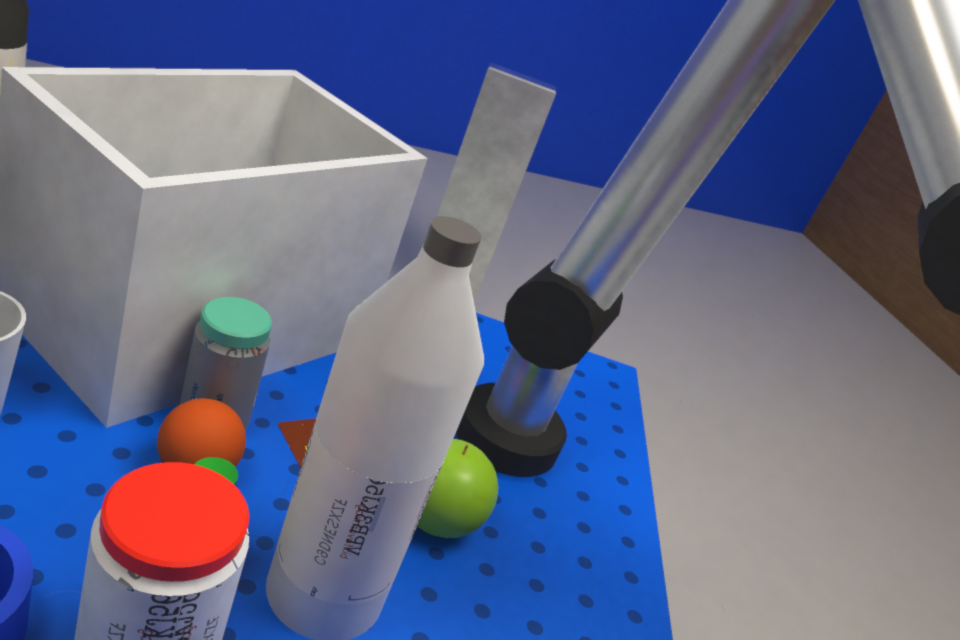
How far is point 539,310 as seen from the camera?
749 mm

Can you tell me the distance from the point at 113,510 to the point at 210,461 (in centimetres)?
12.0

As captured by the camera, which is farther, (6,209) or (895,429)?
(895,429)

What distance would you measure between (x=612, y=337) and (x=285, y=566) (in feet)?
6.735

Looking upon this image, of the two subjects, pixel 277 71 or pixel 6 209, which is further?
pixel 277 71

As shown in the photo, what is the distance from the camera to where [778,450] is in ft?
7.692

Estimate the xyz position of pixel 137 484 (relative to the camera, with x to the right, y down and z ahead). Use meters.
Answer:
(-0.190, 0.091, 0.479)

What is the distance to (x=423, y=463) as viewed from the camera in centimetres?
53.2

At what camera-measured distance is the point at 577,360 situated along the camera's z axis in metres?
0.750

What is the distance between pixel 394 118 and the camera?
10.709 feet

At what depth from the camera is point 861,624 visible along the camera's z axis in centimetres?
185.0

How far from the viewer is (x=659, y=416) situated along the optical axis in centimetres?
228.5

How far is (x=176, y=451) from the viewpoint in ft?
2.123

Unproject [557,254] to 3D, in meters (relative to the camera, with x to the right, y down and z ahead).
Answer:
(0.264, -0.223, 2.944)

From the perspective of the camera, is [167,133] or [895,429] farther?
[895,429]

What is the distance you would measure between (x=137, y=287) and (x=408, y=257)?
1925 mm

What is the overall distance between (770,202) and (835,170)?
32.7cm
